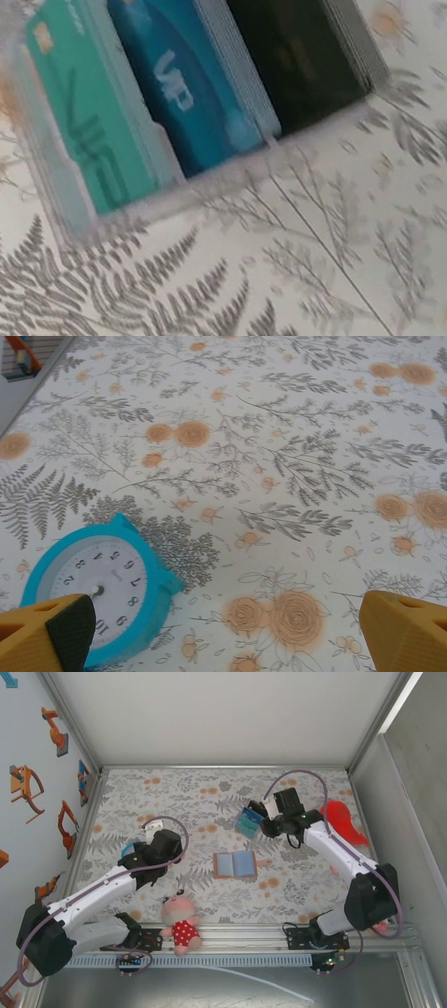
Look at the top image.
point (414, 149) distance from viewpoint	26.8 cm
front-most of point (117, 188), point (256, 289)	point (117, 188)
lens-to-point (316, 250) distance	25.1 cm
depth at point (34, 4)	25.3 cm
